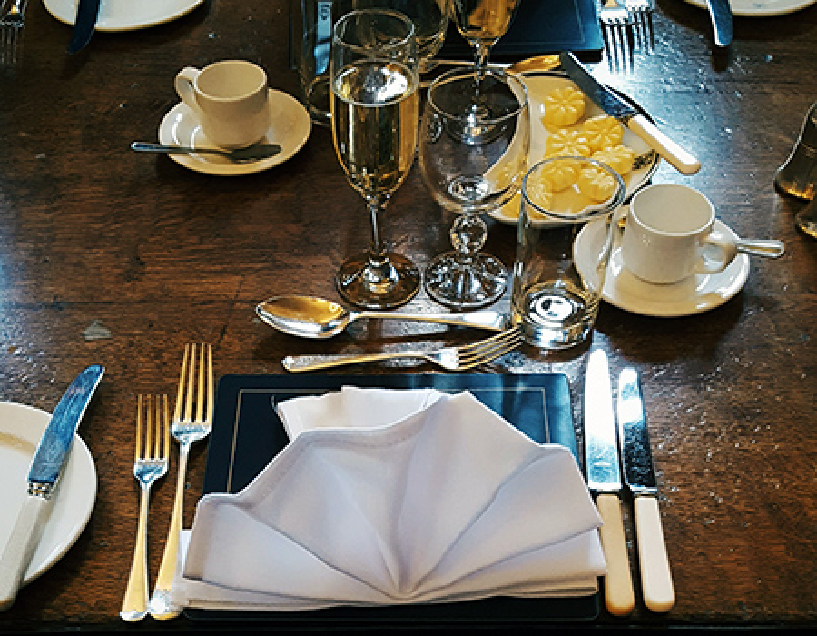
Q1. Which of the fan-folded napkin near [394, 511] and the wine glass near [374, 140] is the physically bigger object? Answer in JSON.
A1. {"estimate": "fan-folded napkin"}

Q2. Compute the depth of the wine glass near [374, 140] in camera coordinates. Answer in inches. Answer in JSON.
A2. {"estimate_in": 37.8}

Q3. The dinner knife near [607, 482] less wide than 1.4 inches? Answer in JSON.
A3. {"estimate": true}

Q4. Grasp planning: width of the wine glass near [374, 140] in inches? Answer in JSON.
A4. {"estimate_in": 2.1}

